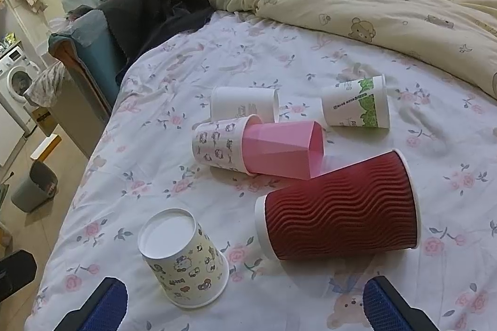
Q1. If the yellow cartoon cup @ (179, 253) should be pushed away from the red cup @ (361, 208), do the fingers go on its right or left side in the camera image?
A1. Right

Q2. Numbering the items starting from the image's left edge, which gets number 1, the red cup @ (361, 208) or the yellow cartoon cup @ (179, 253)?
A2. The yellow cartoon cup

